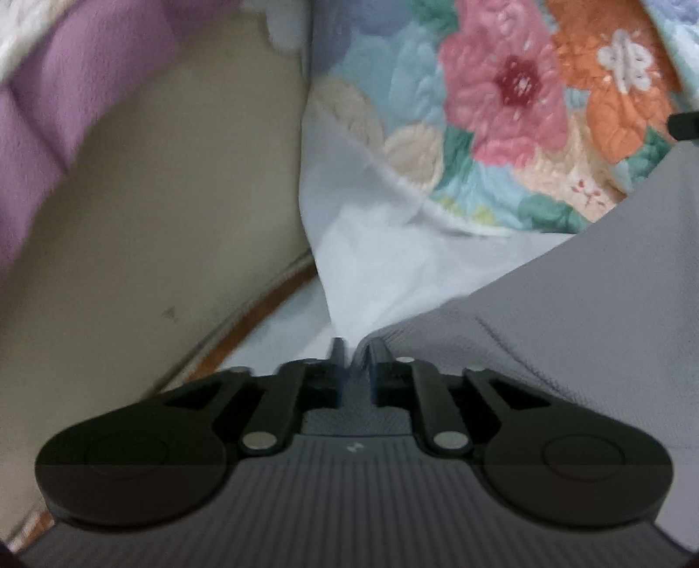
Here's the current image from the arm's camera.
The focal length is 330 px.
(1) What's the depth of the pale white sheet at (371,271) in this frame? Answer in a sentence.
Solution: The camera is 0.189 metres from the pale white sheet at (371,271).
(2) Find the depth of the spot at (271,143). Tell me briefly.
Solution: Around 0.170 metres.
(3) How far from the camera would you say the spot at (89,200) is? Tell me briefly.
Solution: About 0.105 metres from the camera.
(4) Estimate depth: the spot at (348,119). Answer in a sentence.
Solution: The depth is 0.158 metres.
